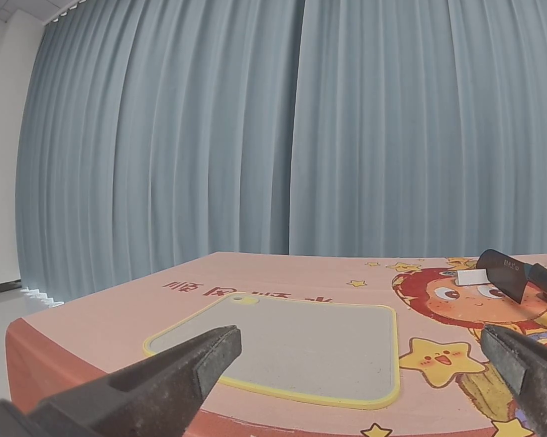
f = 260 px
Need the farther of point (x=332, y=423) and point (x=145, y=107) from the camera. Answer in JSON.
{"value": "point (x=145, y=107)"}
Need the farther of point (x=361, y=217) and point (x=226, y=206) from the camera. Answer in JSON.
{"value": "point (x=226, y=206)"}
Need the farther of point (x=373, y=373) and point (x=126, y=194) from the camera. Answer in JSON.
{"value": "point (x=126, y=194)"}
